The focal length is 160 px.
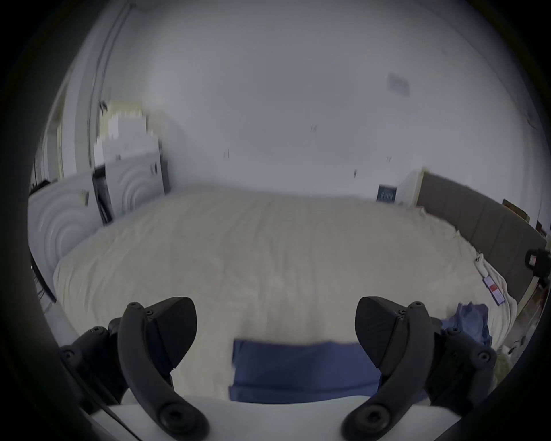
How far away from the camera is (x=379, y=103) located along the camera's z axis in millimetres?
822

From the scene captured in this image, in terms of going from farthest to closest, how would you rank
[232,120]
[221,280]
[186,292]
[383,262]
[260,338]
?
[232,120], [383,262], [221,280], [186,292], [260,338]

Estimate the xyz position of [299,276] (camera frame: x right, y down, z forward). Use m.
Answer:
(0.060, 0.146, 0.407)

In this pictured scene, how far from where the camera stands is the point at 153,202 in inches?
34.74

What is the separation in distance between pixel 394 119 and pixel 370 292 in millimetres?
1251

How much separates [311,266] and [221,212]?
1.668 ft

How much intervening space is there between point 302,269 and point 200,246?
338 mm

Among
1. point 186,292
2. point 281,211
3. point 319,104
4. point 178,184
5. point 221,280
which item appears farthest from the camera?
point 178,184

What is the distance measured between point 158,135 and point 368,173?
72.42 inches

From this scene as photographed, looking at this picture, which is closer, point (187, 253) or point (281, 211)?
point (187, 253)

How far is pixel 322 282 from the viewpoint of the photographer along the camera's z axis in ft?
1.273

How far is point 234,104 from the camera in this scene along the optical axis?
3.202ft

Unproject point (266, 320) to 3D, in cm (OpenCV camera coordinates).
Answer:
(-1.9, 20.3, 29.3)

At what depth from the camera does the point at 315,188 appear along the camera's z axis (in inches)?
46.25

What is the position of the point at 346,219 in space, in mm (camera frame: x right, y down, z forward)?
(334, -5, 731)

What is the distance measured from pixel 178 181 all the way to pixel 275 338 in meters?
1.483

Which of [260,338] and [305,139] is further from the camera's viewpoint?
[305,139]

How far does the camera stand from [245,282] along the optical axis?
0.383 metres

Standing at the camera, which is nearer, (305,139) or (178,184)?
(305,139)

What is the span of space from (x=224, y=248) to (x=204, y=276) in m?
0.130

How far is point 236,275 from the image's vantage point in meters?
0.402

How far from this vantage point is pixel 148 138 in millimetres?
946

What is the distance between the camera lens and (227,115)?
1019 mm
